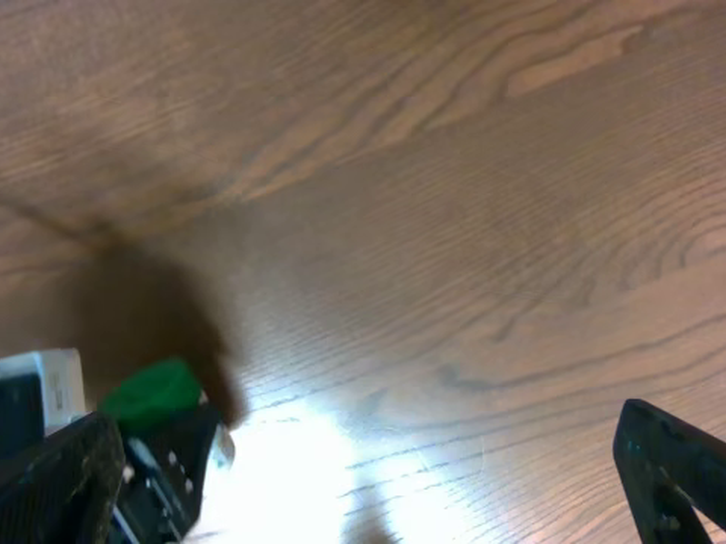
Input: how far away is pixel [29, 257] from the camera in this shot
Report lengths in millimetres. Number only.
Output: 380
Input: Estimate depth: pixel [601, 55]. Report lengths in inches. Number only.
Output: 15.4
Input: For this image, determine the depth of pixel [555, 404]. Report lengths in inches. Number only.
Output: 16.0
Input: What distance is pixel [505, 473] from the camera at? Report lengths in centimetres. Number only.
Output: 41.0
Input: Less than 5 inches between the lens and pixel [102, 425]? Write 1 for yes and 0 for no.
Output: 1
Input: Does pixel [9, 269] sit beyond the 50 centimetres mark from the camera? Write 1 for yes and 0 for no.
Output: 0
